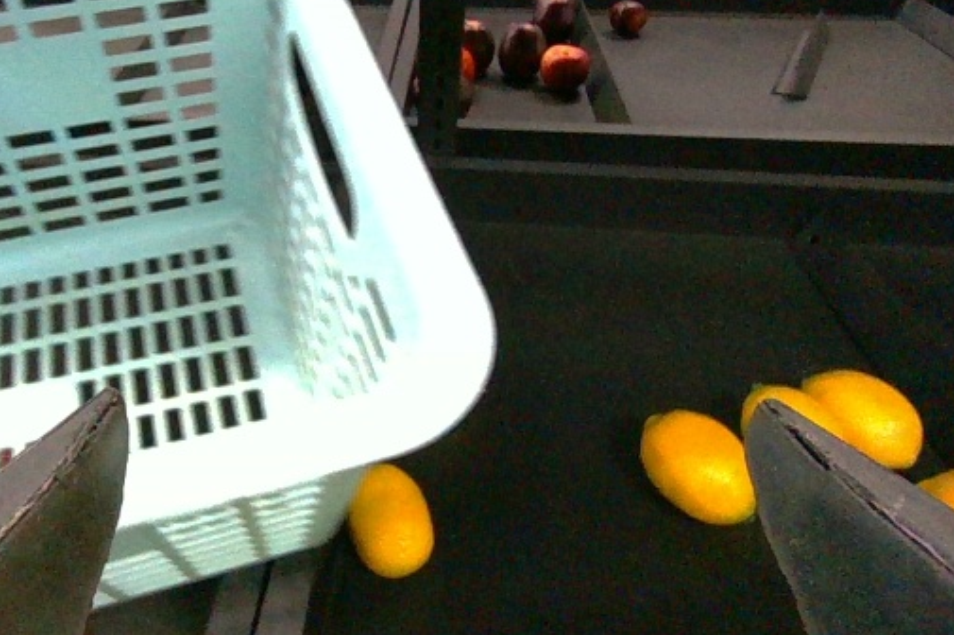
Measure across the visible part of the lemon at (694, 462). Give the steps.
Real span ≈ 8.2 cm
Opposite edges: (681, 410), (709, 522)
Span in the image = √((709 − 681)² + (522 − 410)²) = 115 px
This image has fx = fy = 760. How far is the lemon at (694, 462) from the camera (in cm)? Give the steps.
Distance from the camera = focal length × real span ÷ span in the image = 760 × 8.2 ÷ 115 = 54.2 cm
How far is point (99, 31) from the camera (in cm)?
35.9
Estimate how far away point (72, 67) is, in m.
0.364
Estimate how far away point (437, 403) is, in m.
0.196
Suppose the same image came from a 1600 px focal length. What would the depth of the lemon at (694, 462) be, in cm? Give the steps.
Distance from the camera = focal length × real span ÷ span in the image = 1600 × 8.2 ÷ 115 = 114.1 cm
